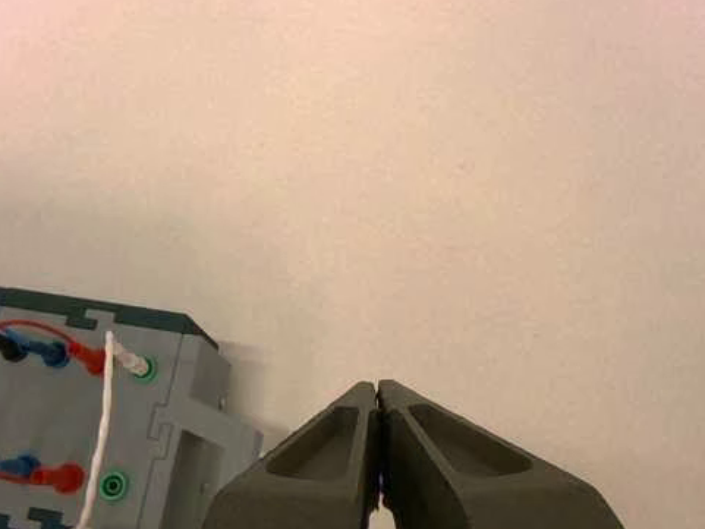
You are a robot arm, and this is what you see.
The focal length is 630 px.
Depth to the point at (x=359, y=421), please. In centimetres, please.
11 centimetres
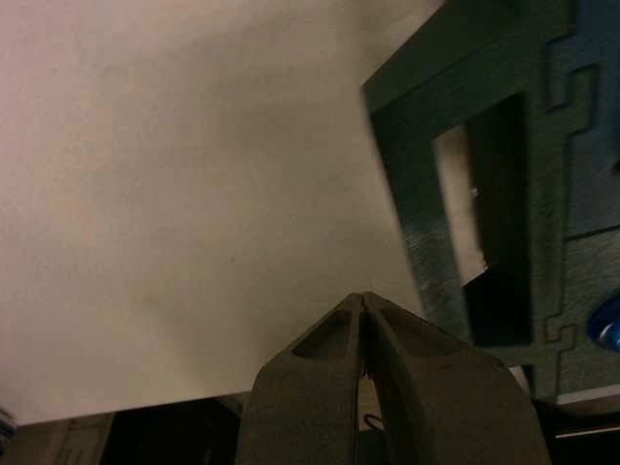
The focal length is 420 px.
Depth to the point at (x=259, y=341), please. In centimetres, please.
31 centimetres
